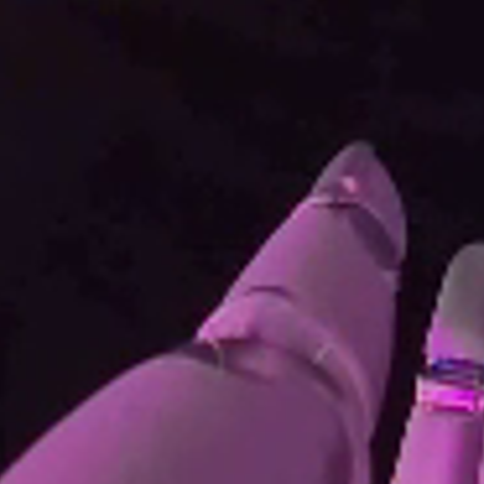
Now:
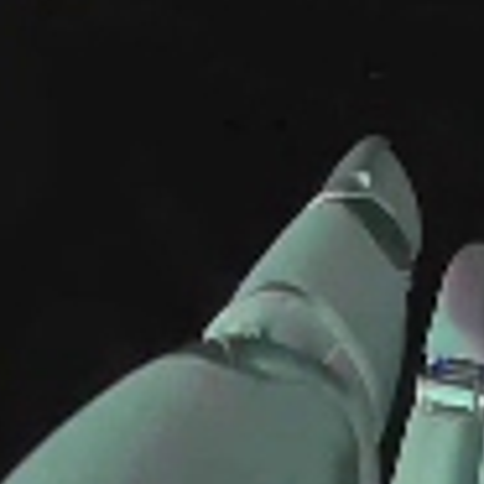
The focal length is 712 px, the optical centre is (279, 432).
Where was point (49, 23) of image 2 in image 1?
[52, 100]
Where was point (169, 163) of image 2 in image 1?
[165, 253]
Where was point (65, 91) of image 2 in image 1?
[65, 171]
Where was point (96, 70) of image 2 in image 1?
[96, 152]
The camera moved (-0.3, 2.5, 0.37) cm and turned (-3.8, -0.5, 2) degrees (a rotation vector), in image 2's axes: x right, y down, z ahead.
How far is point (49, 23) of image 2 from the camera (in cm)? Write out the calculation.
Match in image 1: (52, 100)
Lens distortion: too large to triangulate
Depth ~ 66.3 cm
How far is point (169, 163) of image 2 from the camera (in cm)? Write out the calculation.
Match in image 1: (165, 253)
Lens distortion: too large to triangulate
Depth ~ 60.5 cm
